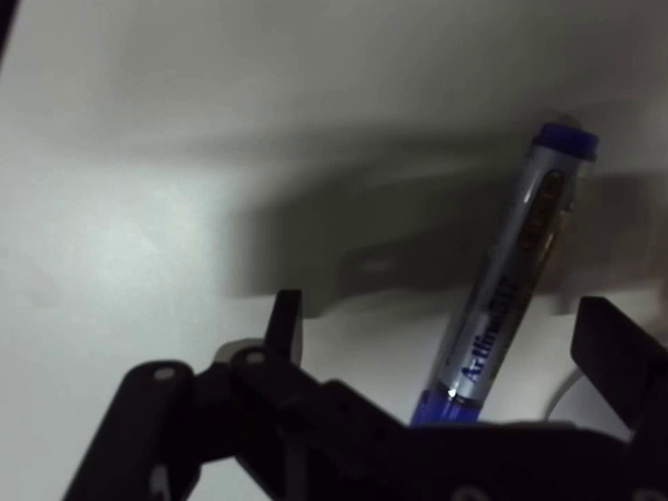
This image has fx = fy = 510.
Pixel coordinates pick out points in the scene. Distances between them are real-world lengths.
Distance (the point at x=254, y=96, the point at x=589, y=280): 12.7 cm.
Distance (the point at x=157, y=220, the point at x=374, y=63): 8.2 cm.
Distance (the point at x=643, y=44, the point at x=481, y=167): 5.9 cm.
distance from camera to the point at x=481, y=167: 16.1 cm.
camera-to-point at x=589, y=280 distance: 17.4 cm.
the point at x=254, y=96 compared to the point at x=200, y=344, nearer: The point at x=254, y=96.
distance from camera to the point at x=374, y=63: 15.1 cm.
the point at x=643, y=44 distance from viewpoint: 15.3 cm.
